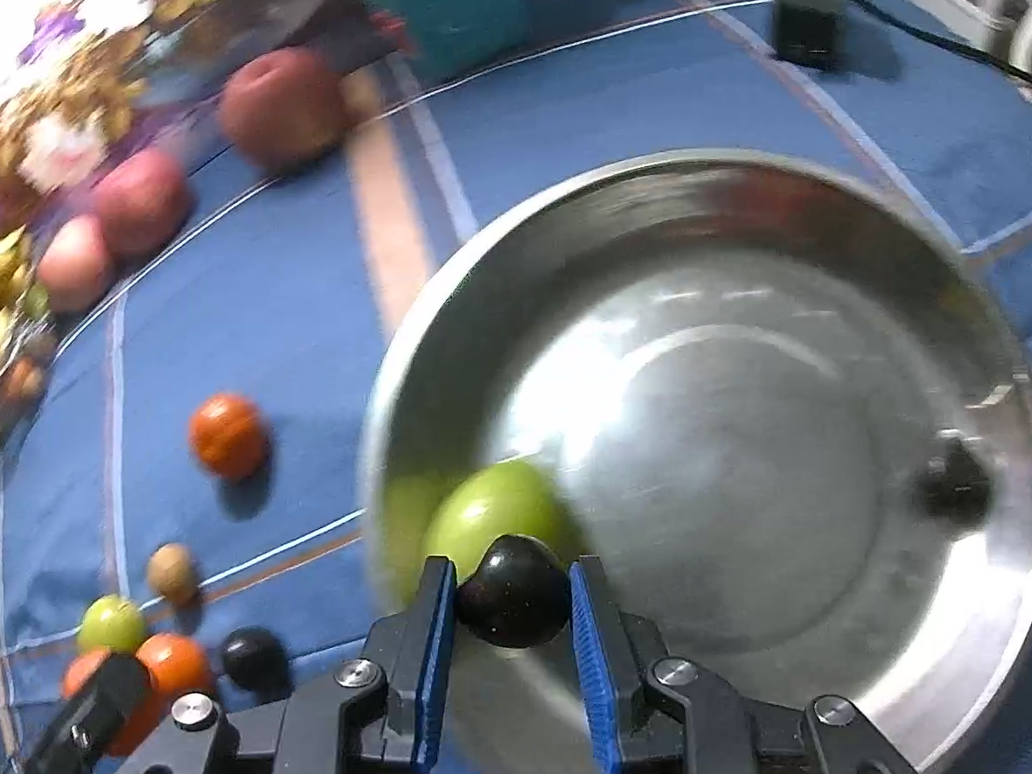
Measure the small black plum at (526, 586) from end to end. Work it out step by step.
Physical span ≈ 2.5 cm
Opposite edges: (487, 642), (551, 552)
Span in the image = √((551 - 487)² + (642 - 552)²) = 110 px
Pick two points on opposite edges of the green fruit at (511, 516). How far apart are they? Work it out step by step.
Physical span ≈ 4.3 cm
Opposite edges: (427, 530), (567, 508)
Span in the image = √((567 - 427)² + (530 - 508)²) = 142 px
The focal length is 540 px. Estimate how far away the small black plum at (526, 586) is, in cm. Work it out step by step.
Distance from the camera = focal length · physical span / span in the image = 540 · 2.5 / 110 = 12.3 cm
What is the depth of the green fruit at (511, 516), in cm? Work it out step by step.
Distance from the camera = focal length · physical span / span in the image = 540 · 4.3 / 142 = 16.4 cm
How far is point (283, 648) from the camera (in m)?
0.188
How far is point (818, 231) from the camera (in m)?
0.168
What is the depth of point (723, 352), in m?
0.183
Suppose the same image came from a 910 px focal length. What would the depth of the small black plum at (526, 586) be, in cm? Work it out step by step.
Distance from the camera = focal length · physical span / span in the image = 910 · 2.5 / 110 = 20.7 cm
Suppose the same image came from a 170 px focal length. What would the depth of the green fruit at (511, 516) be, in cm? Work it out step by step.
Distance from the camera = focal length · physical span / span in the image = 170 · 4.3 / 142 = 5.1 cm
